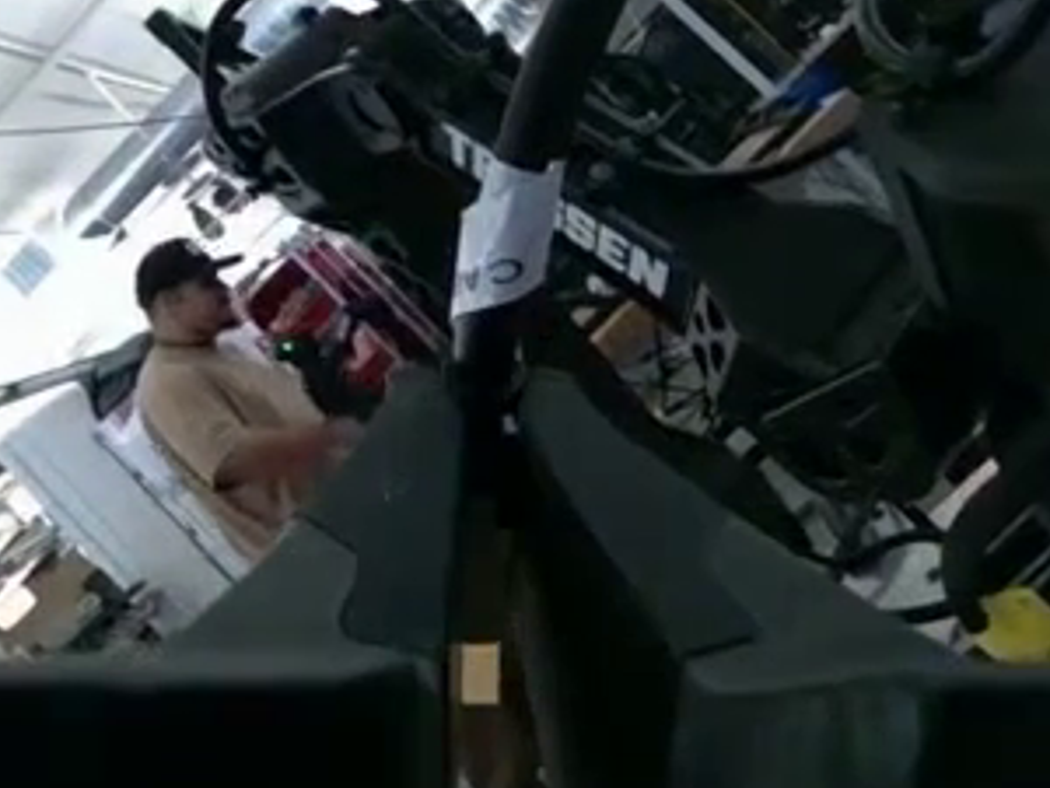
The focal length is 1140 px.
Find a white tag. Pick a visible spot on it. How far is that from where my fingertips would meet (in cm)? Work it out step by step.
Where the fingertips would meet: pixel (489, 421), depth ≈ 10.9 cm
White tag: pixel (512, 215), depth ≈ 9.9 cm
Ahead = object depth - fingertip depth = 9.9 - 10.9 = -1.0 cm
Right of the fingertips ≈ 0.1 cm
Down from the fingertips ≈ -2.0 cm
Distance = √(ahead² + right² + down²) = √((-1.0)² + 0.1² + (-2.0)²) = 2.2 cm
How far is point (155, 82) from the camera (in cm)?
483.4
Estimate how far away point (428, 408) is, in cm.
9.4
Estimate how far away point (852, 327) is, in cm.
30.8
